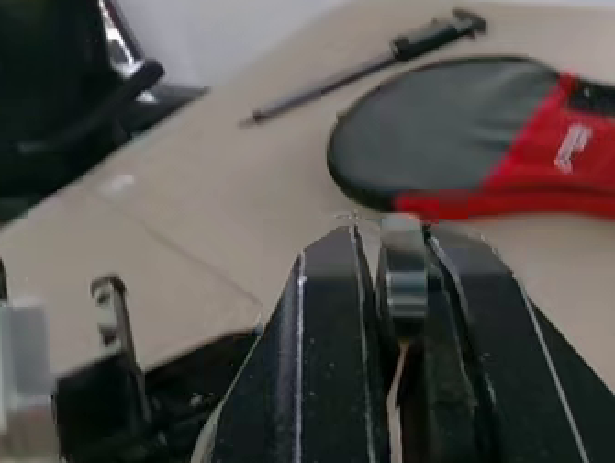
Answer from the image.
<question>Which object has the greater depth, the surface at (404, 298) or the surface at (210, 232)?</question>
<answer>The surface at (210, 232)</answer>
<question>Tell me the distance between the surface at (210, 232) and the surface at (502, 357). Give it in cm.</question>
<answer>47.2 cm</answer>
<question>Tell me the distance from the viewpoint to the surface at (502, 357). Give it in cm.</question>
<answer>6.8 cm</answer>
